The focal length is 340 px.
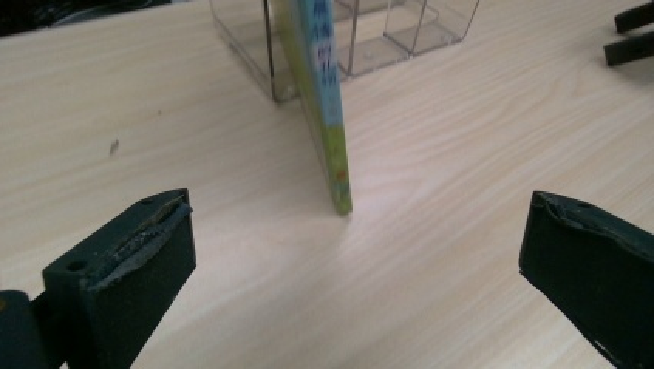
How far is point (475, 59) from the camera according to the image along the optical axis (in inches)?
14.07

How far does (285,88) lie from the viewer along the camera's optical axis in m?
0.298

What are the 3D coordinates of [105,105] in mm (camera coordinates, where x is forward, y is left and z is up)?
(290, 192, 69)

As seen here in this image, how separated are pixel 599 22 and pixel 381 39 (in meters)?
0.293

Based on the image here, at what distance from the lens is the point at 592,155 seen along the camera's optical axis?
0.913ft

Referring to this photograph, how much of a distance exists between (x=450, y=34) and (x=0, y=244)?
43.2 cm

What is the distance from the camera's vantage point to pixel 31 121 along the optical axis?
0.900 feet

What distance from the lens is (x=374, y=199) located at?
0.788ft

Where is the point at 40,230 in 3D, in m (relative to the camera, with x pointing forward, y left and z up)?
(0.215, 0.185, -0.030)

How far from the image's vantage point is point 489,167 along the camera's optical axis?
0.866 feet

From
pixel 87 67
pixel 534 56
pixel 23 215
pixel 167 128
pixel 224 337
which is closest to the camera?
pixel 224 337

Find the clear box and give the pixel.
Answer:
(370, 45)

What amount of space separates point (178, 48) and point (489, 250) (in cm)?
34.1

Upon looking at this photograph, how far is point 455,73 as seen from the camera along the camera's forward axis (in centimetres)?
34.0

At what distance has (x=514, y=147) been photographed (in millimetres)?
279

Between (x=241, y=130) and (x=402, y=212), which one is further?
(x=241, y=130)

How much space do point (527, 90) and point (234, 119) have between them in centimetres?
28.3

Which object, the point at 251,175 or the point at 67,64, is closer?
the point at 251,175
